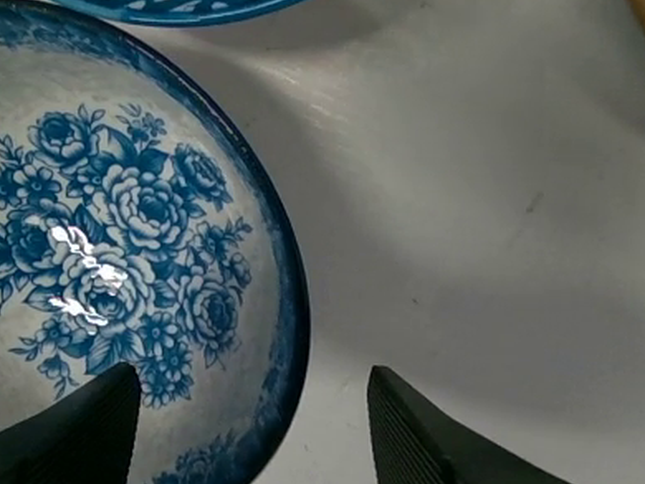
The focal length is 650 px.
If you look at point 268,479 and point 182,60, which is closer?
point 182,60

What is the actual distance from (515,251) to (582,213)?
1.8cm

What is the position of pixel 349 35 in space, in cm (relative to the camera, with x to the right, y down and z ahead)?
(0.6, -4.9, 16.0)

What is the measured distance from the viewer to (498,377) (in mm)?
178

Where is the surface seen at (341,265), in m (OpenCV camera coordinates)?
(0.005, 0.006, 0.176)

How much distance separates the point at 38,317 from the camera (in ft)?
0.572

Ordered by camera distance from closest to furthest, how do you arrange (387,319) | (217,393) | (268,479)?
(217,393)
(387,319)
(268,479)

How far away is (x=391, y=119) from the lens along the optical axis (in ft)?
0.538

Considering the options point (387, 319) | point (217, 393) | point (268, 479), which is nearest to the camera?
point (217, 393)

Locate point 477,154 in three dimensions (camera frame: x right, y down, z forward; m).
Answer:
(0.037, -0.021, 0.163)

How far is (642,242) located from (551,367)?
0.039 m

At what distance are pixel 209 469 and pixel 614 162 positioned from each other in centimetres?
12.0

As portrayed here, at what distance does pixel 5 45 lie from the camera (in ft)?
0.440

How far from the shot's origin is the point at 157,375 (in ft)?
0.566

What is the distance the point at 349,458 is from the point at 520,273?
75mm

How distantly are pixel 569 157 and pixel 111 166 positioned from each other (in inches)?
4.46

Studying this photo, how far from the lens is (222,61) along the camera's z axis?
0.166m

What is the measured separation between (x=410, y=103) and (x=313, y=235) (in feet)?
0.136

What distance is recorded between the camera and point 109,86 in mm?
147

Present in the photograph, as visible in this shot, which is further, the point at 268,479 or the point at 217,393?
the point at 268,479

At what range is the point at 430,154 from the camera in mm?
165

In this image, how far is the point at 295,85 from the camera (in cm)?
16.5
